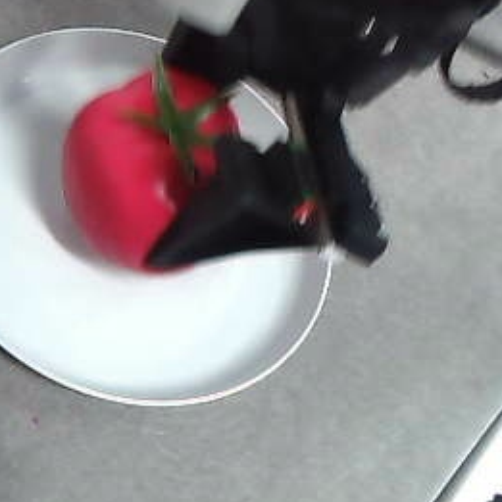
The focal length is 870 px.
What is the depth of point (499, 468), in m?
0.42
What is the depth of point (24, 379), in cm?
35.2
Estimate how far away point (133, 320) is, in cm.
37.6
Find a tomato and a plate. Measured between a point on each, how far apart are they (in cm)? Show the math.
Tomato: pixel (137, 158), depth ~ 33.3 cm
Plate: pixel (197, 333), depth ~ 38.4 cm
Gap across the image ~ 7.2 cm
Depth gap = 38.4 - 33.3 = 5.1 cm
Total distance = sqrt(gap across the image**2 + depth gap**2) = sqrt(7.2**2 + 5.1**2) = 8.8 cm
